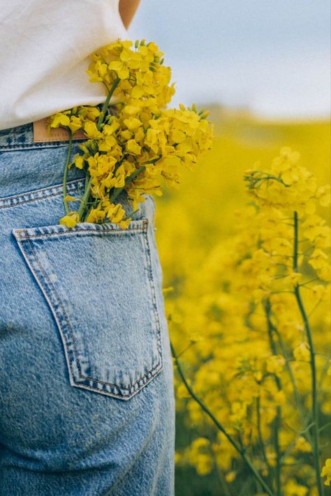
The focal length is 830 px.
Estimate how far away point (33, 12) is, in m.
0.756
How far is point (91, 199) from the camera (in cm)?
78.1
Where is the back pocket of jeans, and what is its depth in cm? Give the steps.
Pixel: (100, 302)
Edges: (73, 228), (135, 393)
Size in pixels = sqrt((135 - 73)^2 + (393 - 228)^2) = 176 px
Physical size: about 15.7 cm
Distance = focal length * physical size / size in pixels = 830 * 15.7 / 176 = 74.0 cm
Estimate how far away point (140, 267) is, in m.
0.793
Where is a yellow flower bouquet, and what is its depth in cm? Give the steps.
Pixel: (129, 134)
Edges: (104, 221), (156, 45)
Size in pixels = sqrt((156 - 104)^2 + (221 - 45)^2) = 184 px
Physical size: about 17.7 cm
Distance = focal length * physical size / size in pixels = 830 * 17.7 / 184 = 79.8 cm
